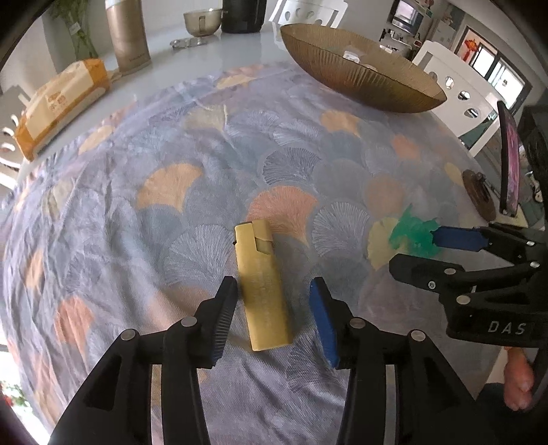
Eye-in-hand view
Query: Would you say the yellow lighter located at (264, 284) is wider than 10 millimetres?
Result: yes
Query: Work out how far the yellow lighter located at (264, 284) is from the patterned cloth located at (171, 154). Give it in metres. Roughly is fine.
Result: 0.14 metres
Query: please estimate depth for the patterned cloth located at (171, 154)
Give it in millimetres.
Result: 163 millimetres
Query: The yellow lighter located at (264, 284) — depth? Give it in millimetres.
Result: 116 millimetres
